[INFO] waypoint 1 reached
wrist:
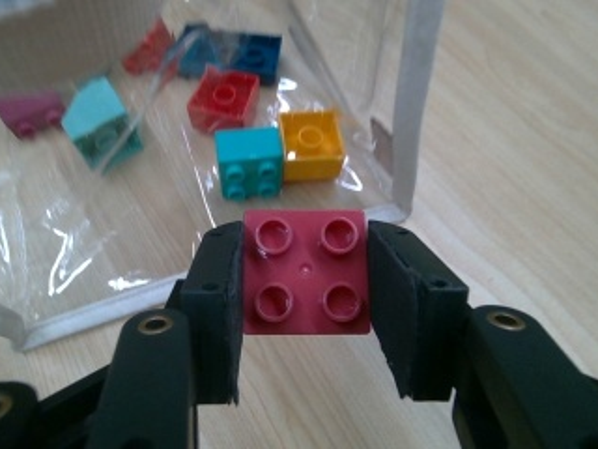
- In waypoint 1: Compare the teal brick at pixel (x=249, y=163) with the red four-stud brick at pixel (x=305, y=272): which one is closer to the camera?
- the red four-stud brick
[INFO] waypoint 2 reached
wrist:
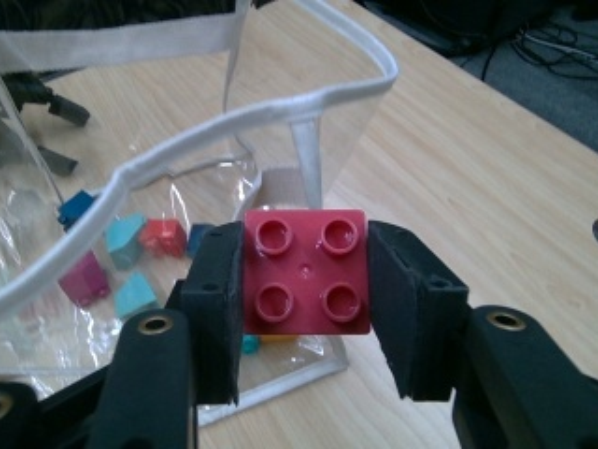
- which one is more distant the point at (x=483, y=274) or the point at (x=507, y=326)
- the point at (x=483, y=274)
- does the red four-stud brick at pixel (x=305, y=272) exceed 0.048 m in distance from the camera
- yes
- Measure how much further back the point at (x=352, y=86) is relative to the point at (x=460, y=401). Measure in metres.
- about 0.123 m
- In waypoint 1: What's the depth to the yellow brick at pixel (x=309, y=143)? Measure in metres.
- about 0.218 m
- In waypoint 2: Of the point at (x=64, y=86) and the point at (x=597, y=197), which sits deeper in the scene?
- the point at (x=64, y=86)
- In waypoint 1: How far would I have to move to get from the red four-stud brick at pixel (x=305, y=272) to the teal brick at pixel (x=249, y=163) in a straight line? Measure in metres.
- about 0.100 m
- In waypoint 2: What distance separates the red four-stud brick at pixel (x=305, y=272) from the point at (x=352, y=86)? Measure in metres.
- about 0.122 m
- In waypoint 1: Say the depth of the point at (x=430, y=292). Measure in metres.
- about 0.072 m
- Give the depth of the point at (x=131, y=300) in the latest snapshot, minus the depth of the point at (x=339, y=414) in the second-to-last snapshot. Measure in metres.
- 0.120 m
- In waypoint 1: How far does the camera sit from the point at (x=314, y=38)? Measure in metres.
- about 0.274 m
